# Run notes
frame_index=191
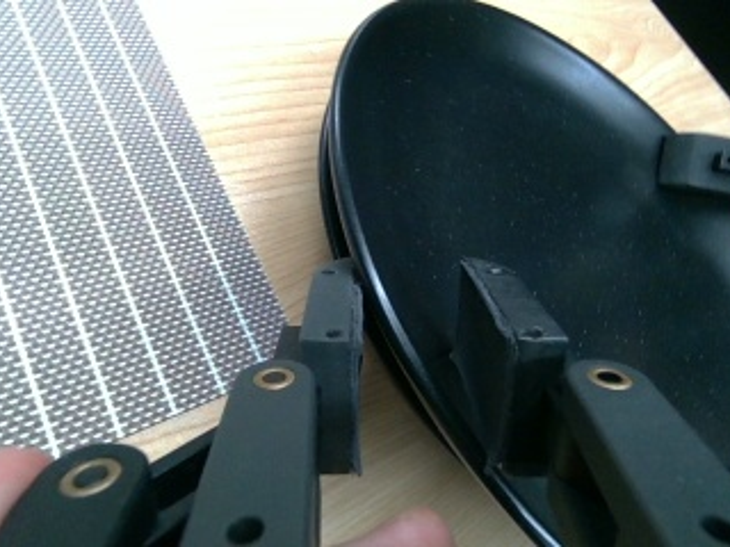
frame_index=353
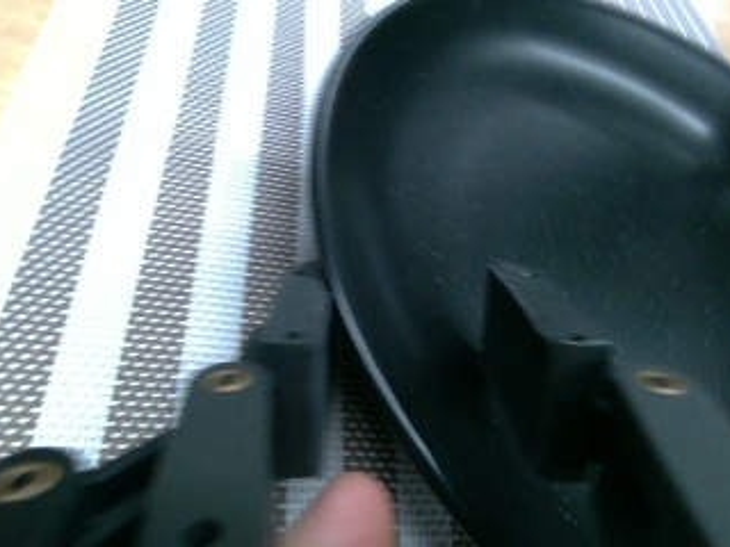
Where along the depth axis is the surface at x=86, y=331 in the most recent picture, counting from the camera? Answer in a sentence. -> The distance between the camera and the surface at x=86, y=331 in the most recent picture comes out to 0.099 meters.
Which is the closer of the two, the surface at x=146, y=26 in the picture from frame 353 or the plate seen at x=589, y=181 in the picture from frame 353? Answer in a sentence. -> Between the surface at x=146, y=26 in the picture from frame 353 and the plate seen at x=589, y=181 in the picture from frame 353, the lens is nearest to the surface at x=146, y=26 in the picture from frame 353.
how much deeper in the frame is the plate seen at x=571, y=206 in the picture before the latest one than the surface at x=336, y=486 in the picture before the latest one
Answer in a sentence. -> The extra depth of the plate seen at x=571, y=206 in the picture before the latest one over the surface at x=336, y=486 in the picture before the latest one is 0.065 meters.
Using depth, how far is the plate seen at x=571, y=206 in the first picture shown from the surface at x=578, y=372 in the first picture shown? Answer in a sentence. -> The estimated distance from the surface at x=578, y=372 in the first picture shown to the plate seen at x=571, y=206 in the first picture shown is 0.142 meters.
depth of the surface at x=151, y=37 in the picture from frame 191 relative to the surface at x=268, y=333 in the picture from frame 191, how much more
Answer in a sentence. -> How much farther the surface at x=151, y=37 in the picture from frame 191 is than the surface at x=268, y=333 in the picture from frame 191 from the camera: 0.028 meters.
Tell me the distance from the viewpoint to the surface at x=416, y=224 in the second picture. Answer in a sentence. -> The camera sees the surface at x=416, y=224 in the second picture at a depth of 0.127 meters.
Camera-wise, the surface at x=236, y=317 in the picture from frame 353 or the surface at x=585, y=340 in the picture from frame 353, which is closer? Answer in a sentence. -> Of the two, the surface at x=236, y=317 in the picture from frame 353 and the surface at x=585, y=340 in the picture from frame 353, the one nearest the camera is the surface at x=585, y=340 in the picture from frame 353.
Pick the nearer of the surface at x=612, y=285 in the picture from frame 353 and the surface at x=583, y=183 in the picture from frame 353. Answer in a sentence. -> Measured from the camera, the closer of the surface at x=612, y=285 in the picture from frame 353 and the surface at x=583, y=183 in the picture from frame 353 is the surface at x=612, y=285 in the picture from frame 353.
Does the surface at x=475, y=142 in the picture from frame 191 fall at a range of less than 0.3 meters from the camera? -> Yes
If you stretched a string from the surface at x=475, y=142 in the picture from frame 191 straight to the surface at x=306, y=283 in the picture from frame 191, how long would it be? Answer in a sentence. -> From the surface at x=475, y=142 in the picture from frame 191 to the surface at x=306, y=283 in the picture from frame 191 it is 0.084 meters.
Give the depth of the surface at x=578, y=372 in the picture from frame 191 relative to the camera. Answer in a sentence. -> Measured from the camera, the surface at x=578, y=372 in the picture from frame 191 is 0.070 meters away.
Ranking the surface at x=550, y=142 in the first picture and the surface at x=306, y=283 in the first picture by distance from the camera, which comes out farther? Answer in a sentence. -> Between the surface at x=550, y=142 in the first picture and the surface at x=306, y=283 in the first picture, the greater distance from the camera belongs to the surface at x=550, y=142 in the first picture.
